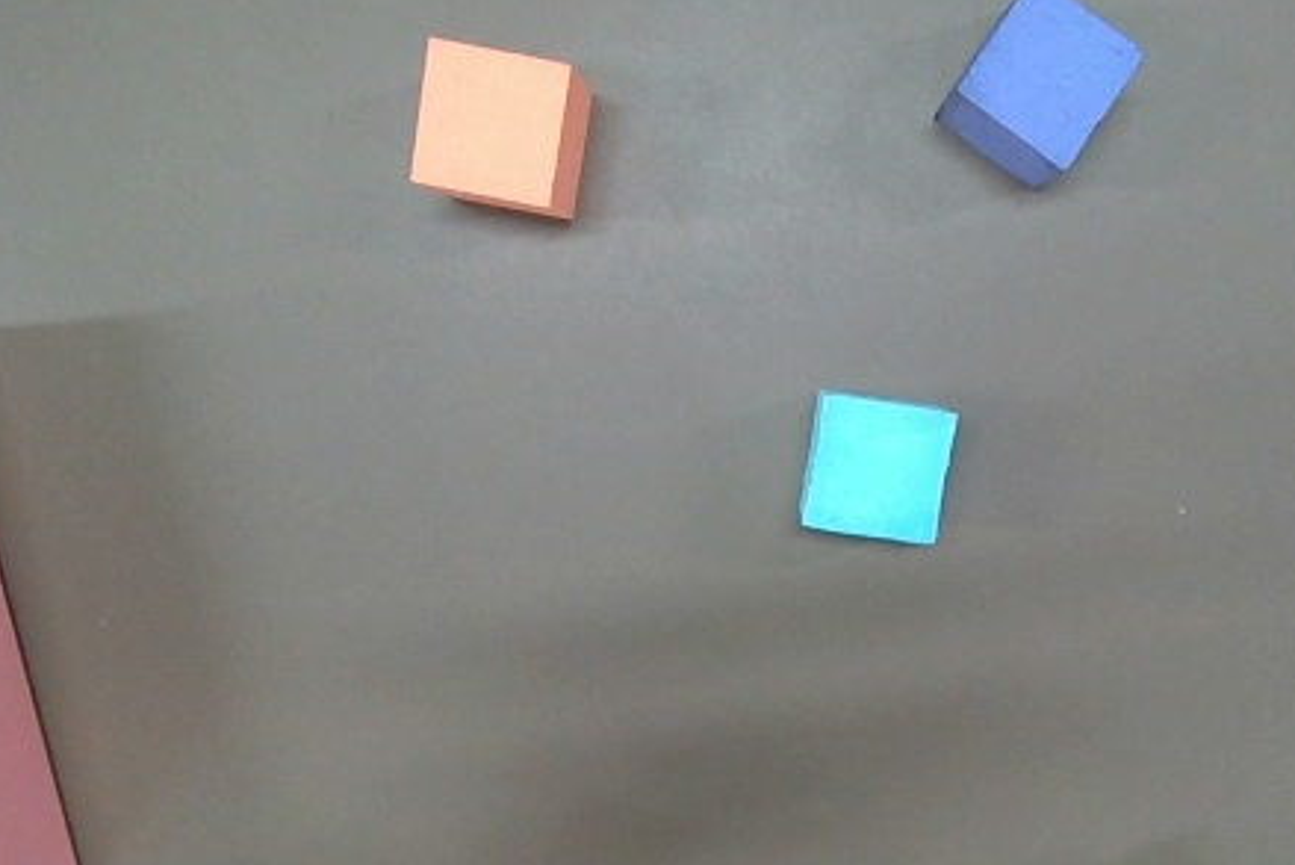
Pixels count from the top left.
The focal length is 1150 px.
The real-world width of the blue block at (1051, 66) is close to 57 mm.
